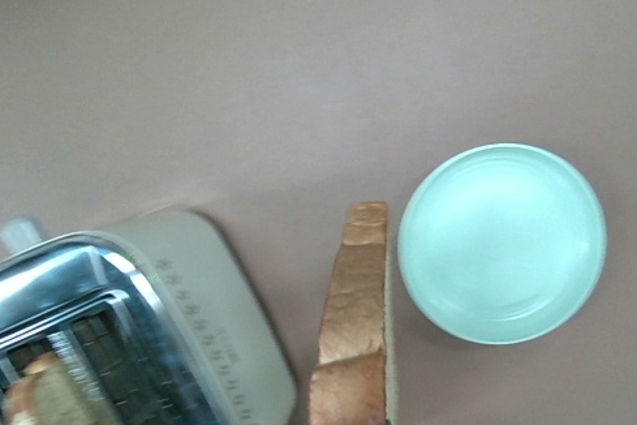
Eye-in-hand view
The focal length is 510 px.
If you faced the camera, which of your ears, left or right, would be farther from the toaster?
left

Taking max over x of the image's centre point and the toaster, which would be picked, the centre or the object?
the centre

